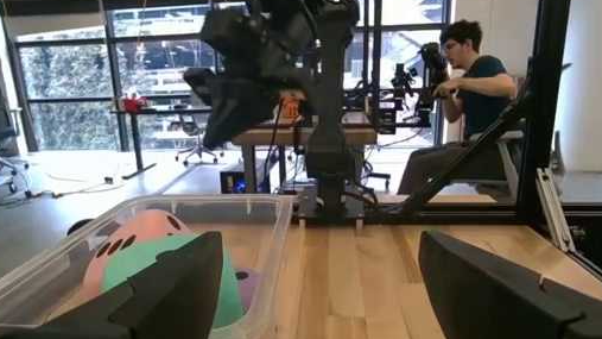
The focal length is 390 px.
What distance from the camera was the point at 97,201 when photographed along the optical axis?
3585mm

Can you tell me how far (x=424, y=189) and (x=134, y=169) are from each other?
416.3 centimetres

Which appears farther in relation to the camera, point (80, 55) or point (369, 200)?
point (80, 55)

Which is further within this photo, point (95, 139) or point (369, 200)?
point (95, 139)

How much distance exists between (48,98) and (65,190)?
1406mm

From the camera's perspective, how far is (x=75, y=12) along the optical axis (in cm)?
426.3

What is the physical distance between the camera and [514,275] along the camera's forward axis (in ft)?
0.251

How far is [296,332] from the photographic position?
16.73 inches

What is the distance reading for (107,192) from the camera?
3.852 meters

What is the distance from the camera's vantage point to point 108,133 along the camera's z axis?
4471mm

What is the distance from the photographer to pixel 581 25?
3600 millimetres

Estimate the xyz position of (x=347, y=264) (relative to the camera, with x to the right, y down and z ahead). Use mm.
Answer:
(70, 145, 582)

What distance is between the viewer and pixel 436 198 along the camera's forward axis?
81.9 cm

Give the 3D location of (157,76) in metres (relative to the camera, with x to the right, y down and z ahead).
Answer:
(-1.627, -1.045, 4.327)

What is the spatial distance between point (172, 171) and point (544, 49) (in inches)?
158.81

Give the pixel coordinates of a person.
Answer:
(467, 82)

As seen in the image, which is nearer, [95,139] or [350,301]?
[350,301]

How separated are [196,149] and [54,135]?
1788 millimetres
